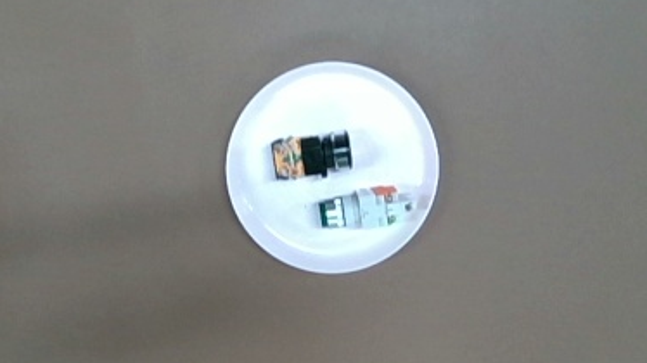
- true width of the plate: 187 millimetres.
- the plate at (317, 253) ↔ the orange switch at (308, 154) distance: 89 millimetres.
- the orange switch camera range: 590 millimetres.
